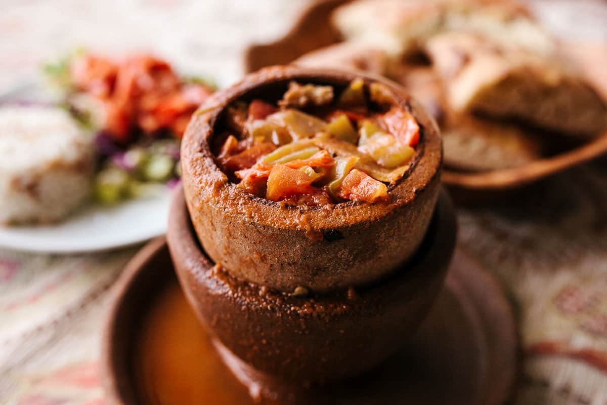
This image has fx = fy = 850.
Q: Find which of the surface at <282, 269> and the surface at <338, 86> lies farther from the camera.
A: The surface at <338, 86>.
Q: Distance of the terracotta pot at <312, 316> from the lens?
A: 39.8 cm.
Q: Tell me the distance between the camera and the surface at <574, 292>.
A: 56.8 cm.
